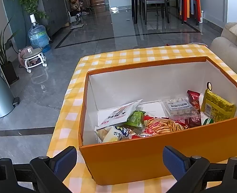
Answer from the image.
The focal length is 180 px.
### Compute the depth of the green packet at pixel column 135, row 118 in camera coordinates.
35.3 cm

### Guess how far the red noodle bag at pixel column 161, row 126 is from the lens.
27.4 cm

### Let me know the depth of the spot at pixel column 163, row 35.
218.0 cm

